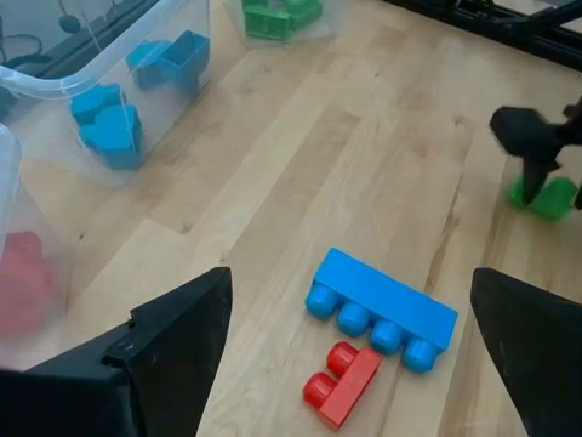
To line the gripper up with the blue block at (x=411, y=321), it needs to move 7.7 cm right.
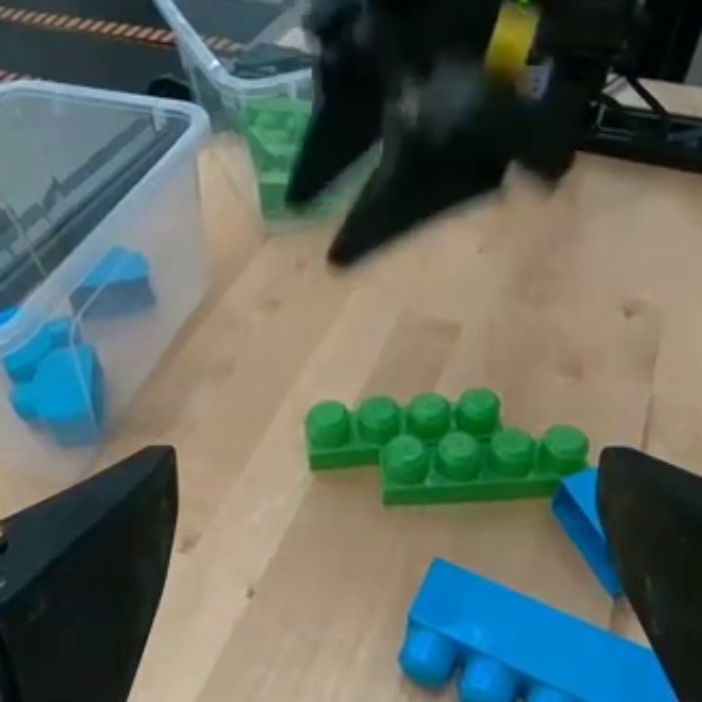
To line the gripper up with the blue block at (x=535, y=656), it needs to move 9.7 cm right.
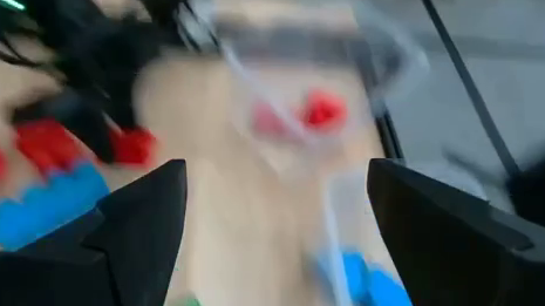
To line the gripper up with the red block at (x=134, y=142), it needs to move 13.8 cm left.
